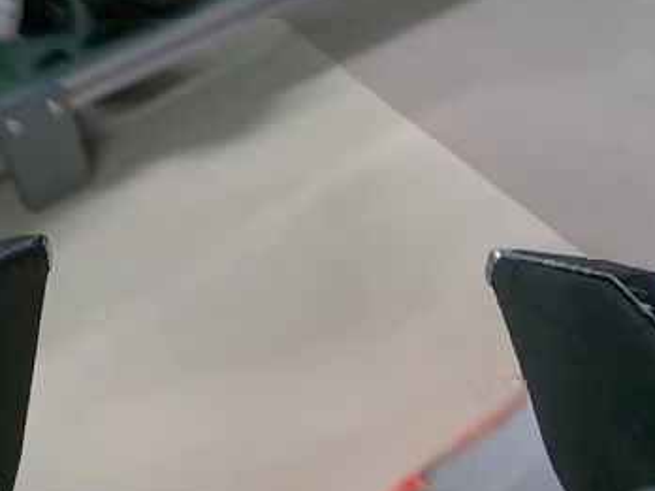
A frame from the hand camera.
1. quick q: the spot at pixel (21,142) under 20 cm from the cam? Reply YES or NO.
NO
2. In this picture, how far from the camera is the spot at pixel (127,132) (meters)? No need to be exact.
0.46 m
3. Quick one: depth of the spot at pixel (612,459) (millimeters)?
82 mm
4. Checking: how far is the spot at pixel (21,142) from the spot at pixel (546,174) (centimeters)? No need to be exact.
28 cm
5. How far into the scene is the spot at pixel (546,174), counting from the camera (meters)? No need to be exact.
0.42 m
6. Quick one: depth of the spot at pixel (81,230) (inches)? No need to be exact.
16 in
